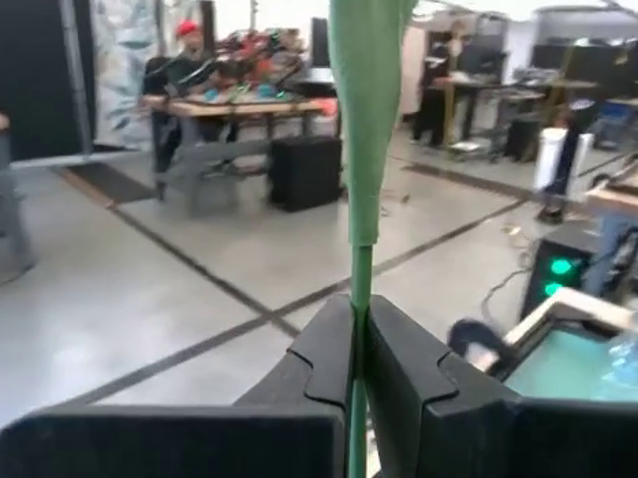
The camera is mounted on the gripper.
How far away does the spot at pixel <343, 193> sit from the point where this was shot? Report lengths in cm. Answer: 413.3 centimetres
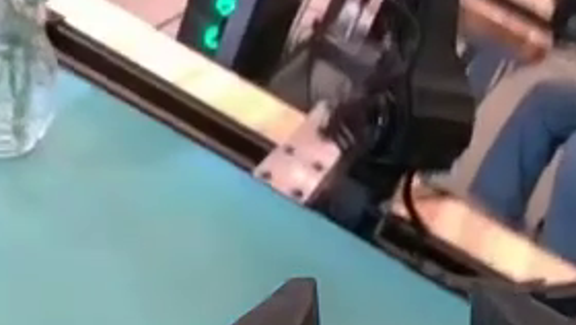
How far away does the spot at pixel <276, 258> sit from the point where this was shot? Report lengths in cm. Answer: 50.6 centimetres
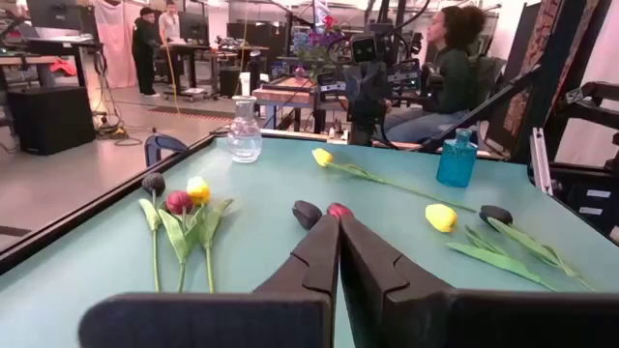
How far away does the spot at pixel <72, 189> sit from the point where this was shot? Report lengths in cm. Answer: 233.1 centimetres
